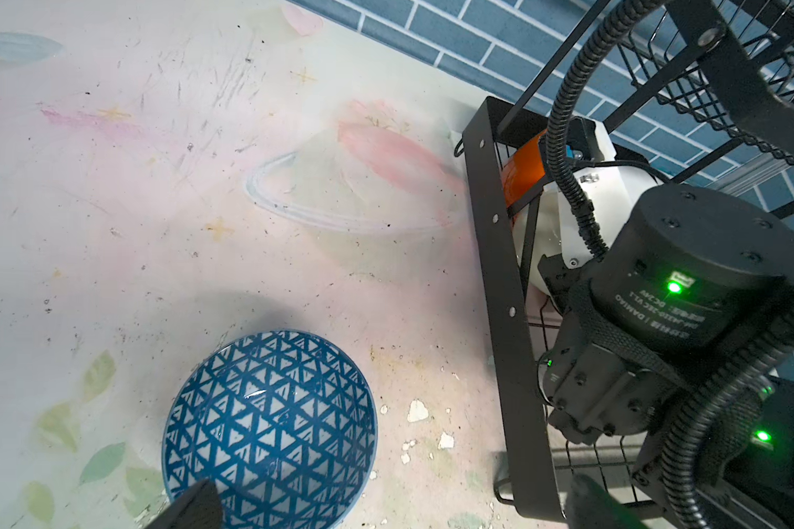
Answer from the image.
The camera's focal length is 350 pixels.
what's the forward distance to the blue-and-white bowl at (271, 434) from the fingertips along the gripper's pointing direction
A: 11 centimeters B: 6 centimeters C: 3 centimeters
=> A: 11 centimeters
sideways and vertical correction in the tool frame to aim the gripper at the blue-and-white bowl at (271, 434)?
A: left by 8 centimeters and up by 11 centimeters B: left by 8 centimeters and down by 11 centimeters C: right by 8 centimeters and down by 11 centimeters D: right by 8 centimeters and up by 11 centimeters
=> B: left by 8 centimeters and down by 11 centimeters
